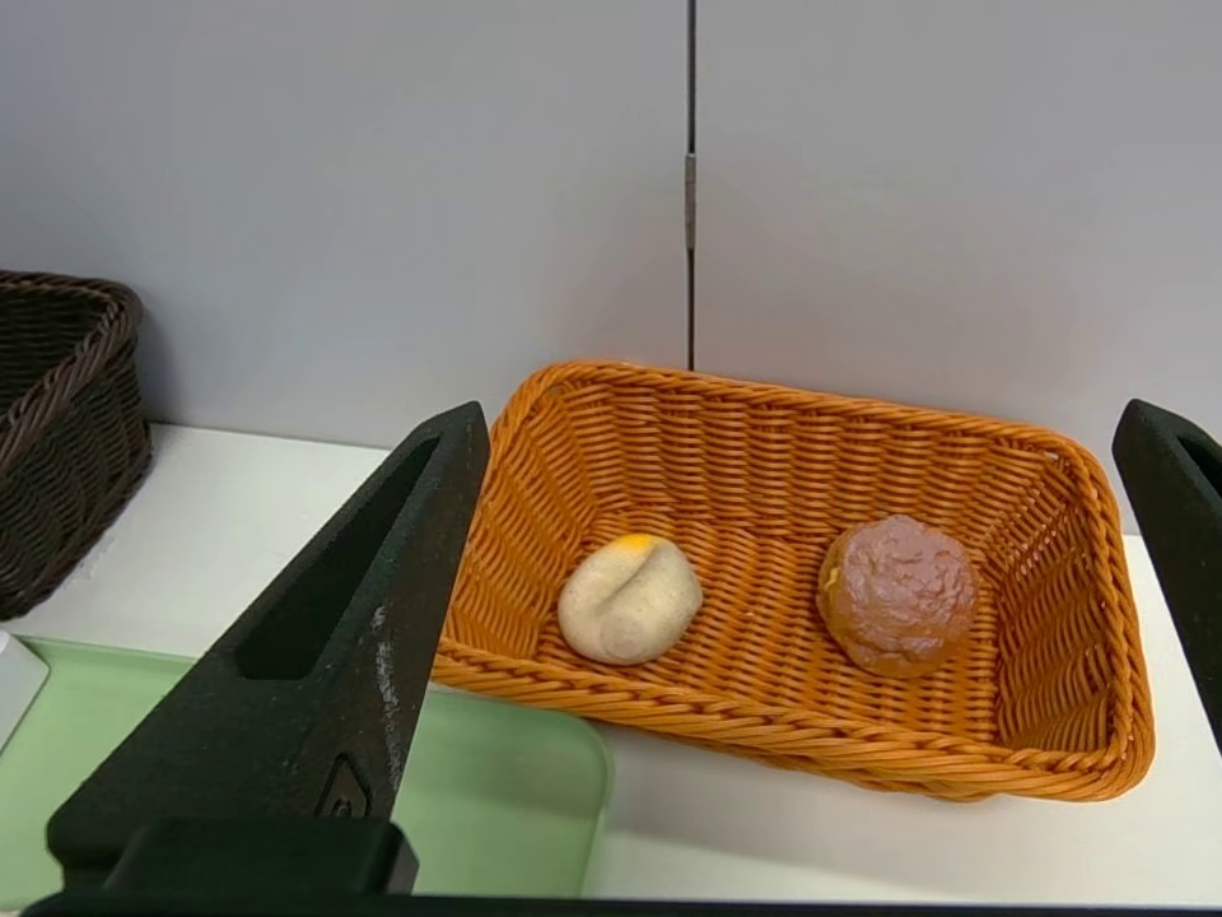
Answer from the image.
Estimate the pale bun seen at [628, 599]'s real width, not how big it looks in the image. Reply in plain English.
Around 6.6 centimetres, I'd say.
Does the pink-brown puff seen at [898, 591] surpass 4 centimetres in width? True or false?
true
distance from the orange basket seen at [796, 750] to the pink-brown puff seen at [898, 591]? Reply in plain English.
Close to 9.9 centimetres.
